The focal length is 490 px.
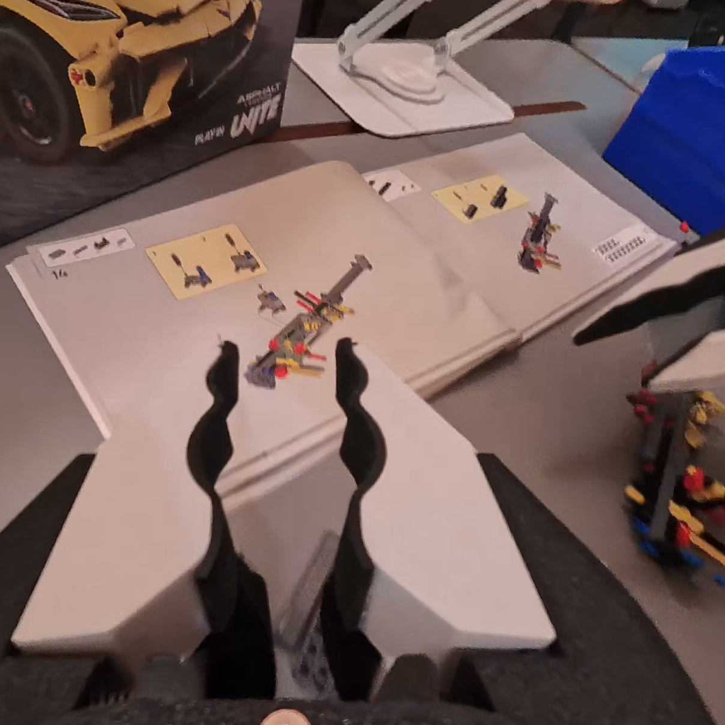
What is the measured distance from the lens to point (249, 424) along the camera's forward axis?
244 millimetres

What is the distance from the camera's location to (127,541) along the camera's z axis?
69mm

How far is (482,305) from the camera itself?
355mm

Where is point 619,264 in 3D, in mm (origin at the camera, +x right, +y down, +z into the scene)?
(218, -81, 471)

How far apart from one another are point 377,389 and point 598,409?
0.28 metres

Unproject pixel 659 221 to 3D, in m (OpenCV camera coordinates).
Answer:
(0.291, -0.136, 0.555)

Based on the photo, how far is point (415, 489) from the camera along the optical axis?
8.7cm

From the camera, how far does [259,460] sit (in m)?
0.23

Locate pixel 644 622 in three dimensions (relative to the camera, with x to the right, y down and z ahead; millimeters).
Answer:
(37, 36, 69)

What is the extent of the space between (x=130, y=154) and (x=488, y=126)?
1.319ft

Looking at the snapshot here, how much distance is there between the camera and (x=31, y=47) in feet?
0.72

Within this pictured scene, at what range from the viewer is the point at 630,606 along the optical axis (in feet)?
0.23

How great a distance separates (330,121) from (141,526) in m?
0.47

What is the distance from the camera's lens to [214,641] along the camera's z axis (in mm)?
181

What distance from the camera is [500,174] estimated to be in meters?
0.50

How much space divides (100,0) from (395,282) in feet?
0.72
